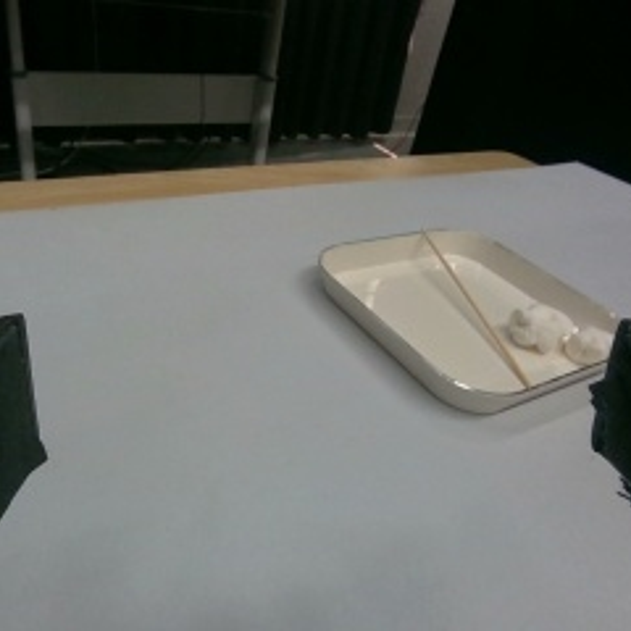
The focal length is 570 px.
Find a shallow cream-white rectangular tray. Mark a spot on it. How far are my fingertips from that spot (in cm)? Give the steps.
Where the fingertips would meet: at (308, 353), depth ≈ 11.4 cm
Shallow cream-white rectangular tray: at (390, 282), depth ≈ 37.4 cm
Forward = object depth - fingertip depth = 37.4 - 11.4 = 26.0 cm
Right of the fingertips ≈ 7.5 cm
Down from the fingertips ≈ -2.9 cm
Distance = √(forward² + right² + down²) = √(26.0² + 7.5² + (-2.9)²) = 27.2 cm
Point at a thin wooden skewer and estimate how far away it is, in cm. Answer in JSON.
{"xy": [508, 361], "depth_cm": 31.8}
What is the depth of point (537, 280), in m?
0.378
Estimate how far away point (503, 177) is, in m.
0.588
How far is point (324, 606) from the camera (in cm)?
19.2
